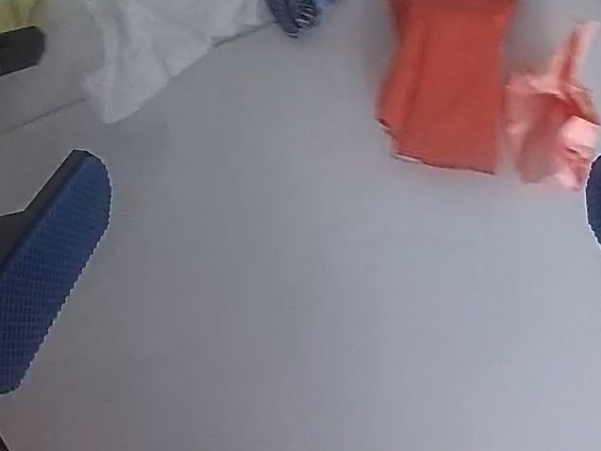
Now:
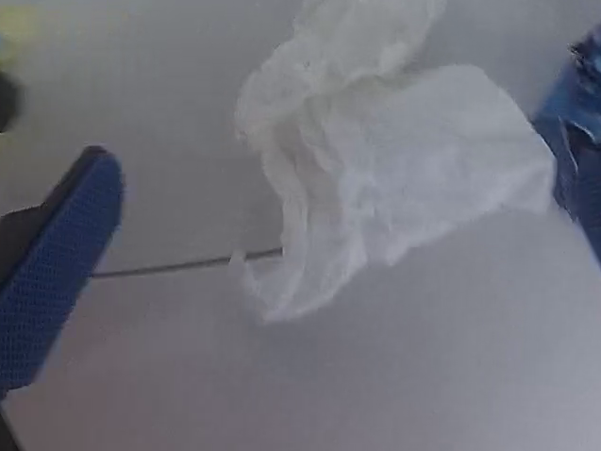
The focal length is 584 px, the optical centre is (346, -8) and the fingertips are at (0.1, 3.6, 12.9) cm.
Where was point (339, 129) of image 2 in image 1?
out of view
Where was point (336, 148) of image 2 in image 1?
out of view
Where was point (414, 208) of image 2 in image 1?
[175, 29]
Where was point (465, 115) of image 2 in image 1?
out of view
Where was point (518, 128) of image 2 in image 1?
out of view
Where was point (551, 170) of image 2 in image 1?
out of view
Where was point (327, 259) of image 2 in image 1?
[132, 68]
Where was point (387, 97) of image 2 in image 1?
out of view
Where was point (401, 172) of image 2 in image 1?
[164, 6]
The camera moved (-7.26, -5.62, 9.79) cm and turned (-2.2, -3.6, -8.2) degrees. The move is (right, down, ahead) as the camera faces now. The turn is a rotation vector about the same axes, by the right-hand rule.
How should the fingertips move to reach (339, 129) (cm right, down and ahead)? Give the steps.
Match in image 1: out of view, so can't triangulate
Depth ≈ 13.9 cm
Right of the camera = (x − centre x) × depth / focal length = (339 − 346) × 13.9 / 584 = -0.2 cm
Down from the camera = (y − centre y) × depth / focal length = (129 − (-8)) × 13.9 / 584 = 3.3 cm
Offset = (right, down, depth) − fingertips = (-0.2, 3.3, 13.9) − (0.1, 3.6, 12.9) = (-0.3, -0.3, 1.0) cm
Between the fingers? maybe
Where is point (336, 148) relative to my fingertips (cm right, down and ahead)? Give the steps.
Match in image 1: out of view, so can't triangulate
Depth ≈ 13.7 cm
Right of the camera ≈ -0.3 cm
Down from the camera ≈ 3.8 cm
Offset = (right, down, depth) − fingertips = (-0.3, 3.8, 13.7) − (0.1, 3.6, 12.9) = (-0.4, 0.2, 0.8) cm
Between the fingers? maybe
